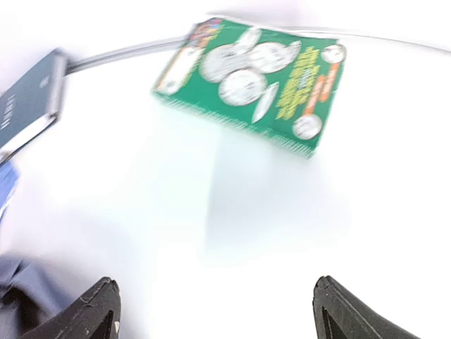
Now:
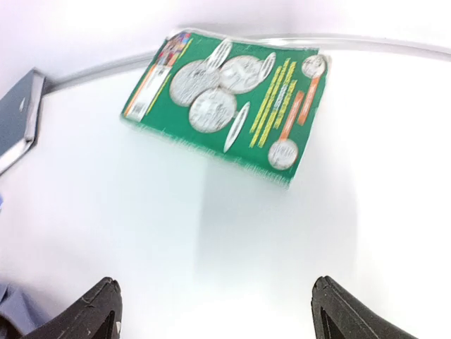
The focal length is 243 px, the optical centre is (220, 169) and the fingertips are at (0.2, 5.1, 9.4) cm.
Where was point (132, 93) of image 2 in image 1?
[163, 70]
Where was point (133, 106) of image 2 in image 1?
[165, 82]
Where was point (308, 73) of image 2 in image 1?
[329, 60]
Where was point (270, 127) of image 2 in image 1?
[296, 103]
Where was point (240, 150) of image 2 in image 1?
[269, 122]
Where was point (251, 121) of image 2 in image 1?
[278, 97]
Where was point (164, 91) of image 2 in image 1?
[196, 69]
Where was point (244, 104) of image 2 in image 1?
[273, 83]
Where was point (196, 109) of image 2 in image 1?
[227, 86]
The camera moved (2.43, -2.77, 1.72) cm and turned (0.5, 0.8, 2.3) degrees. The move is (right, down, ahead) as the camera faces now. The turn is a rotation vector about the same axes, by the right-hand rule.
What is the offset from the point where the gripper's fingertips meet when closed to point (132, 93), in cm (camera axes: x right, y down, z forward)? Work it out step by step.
In image 1: (163, 70)
Lens distortion: too large to triangulate
Estimated depth ~ 25.7 cm
Right of the camera ~ -10.1 cm
Down from the camera ~ -8.7 cm
From the fingertips = (right, down, depth) - fingertips = (-10.1, -8.7, 25.7) - (0.2, 5.1, 9.4) = (-10.3, -13.8, 16.3) cm
Would the fingertips close on that exact spot? no
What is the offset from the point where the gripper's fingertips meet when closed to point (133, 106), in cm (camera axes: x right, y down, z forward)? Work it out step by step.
In image 1: (165, 82)
Lens distortion: too large to triangulate
Estimated depth ~ 25.1 cm
Right of the camera ~ -9.6 cm
Down from the camera ~ -6.9 cm
From the fingertips = (right, down, depth) - fingertips = (-9.6, -6.9, 25.1) - (0.2, 5.1, 9.4) = (-9.8, -12.0, 15.7) cm
Would the fingertips close on that exact spot? no
